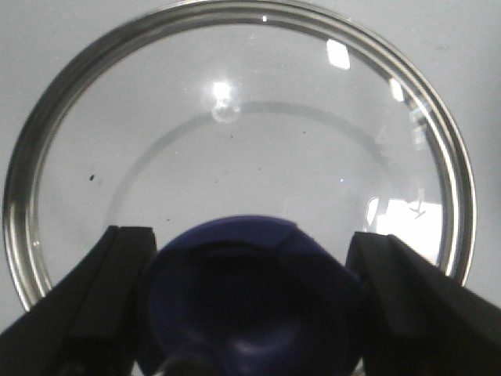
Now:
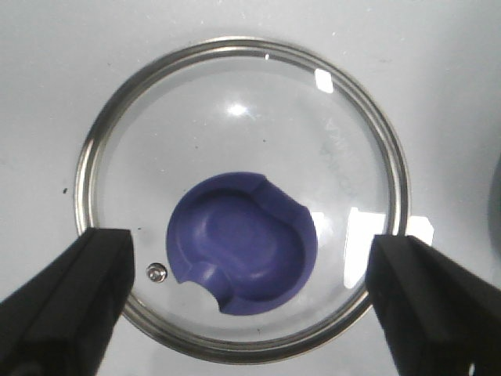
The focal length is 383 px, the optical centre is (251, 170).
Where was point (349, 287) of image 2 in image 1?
hidden
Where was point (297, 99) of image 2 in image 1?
[343, 88]
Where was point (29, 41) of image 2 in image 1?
[57, 19]
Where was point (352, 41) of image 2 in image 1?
[408, 24]
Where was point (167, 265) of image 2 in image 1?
hidden
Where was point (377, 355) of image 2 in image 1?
hidden
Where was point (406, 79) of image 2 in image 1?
[467, 68]
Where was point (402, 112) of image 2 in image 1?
[460, 104]
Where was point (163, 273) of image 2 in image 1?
hidden
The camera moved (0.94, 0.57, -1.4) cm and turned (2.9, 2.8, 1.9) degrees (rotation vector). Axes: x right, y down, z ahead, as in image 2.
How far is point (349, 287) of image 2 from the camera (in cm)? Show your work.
In image 1: hidden, so can't triangulate
Depth ≈ 22.3 cm
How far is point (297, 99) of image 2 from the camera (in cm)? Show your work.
In image 1: (343, 88)
Lens distortion: small
With the camera's turn undone = (343, 88) rotated by (-2.9, -2.8, -1.9) degrees = (320, 106)
Shift in x = 320 − 297 = 23 px
Pixels from centre = 320 − 251 = 69 px
Depth = (focal length × move right − pixels from centre × move ahead) / shift = (383 × 0.94 − 69 × (-1.4)) / 23 = (360.02 − (-96.6)) / 23 = 456.62 / 23 = 19.9 cm
